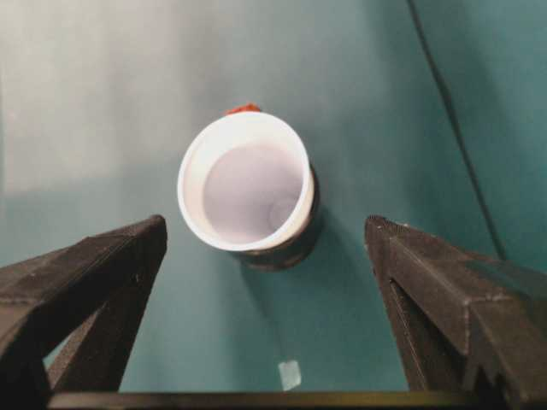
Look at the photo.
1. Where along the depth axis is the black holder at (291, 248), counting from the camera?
It's about 12.6 in away.
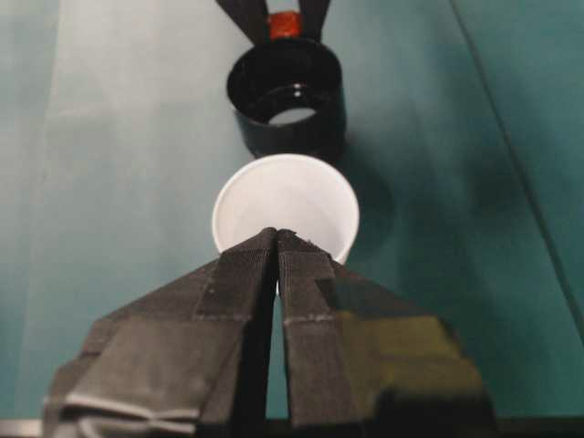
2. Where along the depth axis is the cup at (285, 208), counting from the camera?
It's about 13.5 in away.
